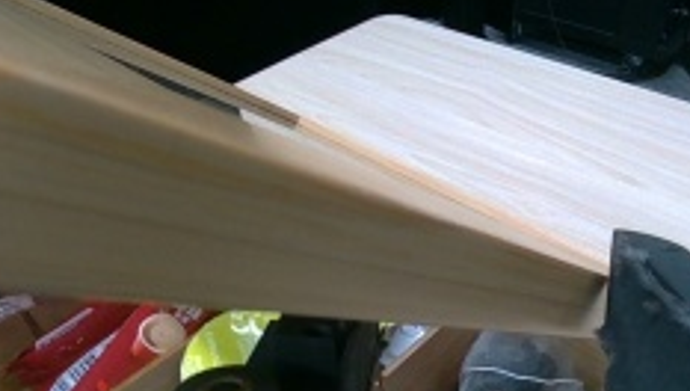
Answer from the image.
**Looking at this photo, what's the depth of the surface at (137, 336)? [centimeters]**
~25.5 centimeters.

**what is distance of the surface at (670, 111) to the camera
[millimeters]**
~455 millimeters.

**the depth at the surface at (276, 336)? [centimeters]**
~7.8 centimeters.

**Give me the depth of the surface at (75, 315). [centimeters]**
~27.9 centimeters.

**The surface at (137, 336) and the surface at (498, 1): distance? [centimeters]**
~164.8 centimeters.

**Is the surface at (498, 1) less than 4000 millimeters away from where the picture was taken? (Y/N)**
Y.

